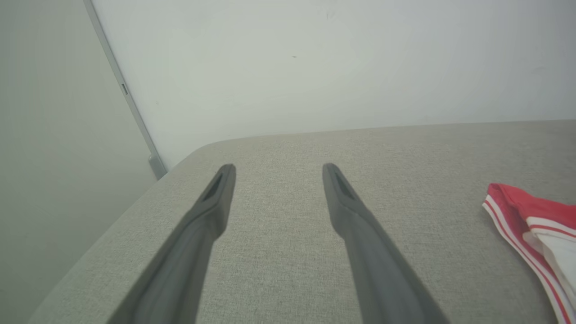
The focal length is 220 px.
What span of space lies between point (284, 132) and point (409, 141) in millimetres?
429

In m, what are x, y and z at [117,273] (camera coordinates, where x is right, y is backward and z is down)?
(-0.207, -0.259, 0.145)

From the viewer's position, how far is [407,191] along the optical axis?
11.37 inches

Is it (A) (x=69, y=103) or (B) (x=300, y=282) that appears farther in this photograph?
(A) (x=69, y=103)

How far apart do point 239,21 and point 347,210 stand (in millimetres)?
694

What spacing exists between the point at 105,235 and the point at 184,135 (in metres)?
0.566

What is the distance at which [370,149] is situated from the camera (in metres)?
0.401

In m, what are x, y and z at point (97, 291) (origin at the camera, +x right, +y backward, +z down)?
(-0.221, -0.243, 0.159)

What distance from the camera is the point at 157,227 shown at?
1.031 feet

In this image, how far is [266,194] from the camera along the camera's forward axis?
33.2cm

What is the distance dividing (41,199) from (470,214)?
0.894 meters

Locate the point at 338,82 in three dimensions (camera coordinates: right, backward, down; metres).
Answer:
(0.151, -0.653, -0.214)

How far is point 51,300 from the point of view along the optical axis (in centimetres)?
24.6

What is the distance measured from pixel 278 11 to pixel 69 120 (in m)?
0.666

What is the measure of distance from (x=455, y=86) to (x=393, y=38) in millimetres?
220

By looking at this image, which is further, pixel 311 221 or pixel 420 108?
pixel 420 108

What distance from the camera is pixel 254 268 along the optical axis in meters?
0.232

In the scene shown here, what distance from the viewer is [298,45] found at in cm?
62.5

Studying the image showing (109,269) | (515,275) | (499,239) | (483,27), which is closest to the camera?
(515,275)

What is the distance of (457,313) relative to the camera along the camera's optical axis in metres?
0.172

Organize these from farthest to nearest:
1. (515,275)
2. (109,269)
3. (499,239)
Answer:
(109,269) → (499,239) → (515,275)

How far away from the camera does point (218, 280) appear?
22.7 cm

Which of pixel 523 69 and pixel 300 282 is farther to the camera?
pixel 523 69
